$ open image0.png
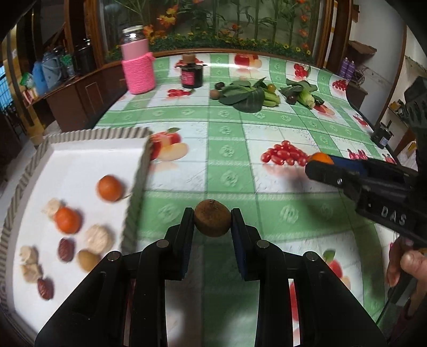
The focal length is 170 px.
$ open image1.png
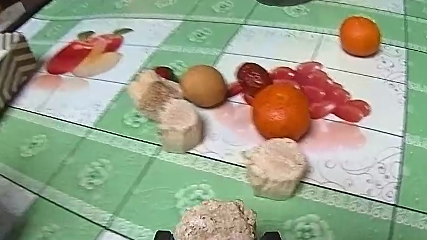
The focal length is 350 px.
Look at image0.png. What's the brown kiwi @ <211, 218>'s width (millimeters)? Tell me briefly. About 25 millimeters, judging by the image.
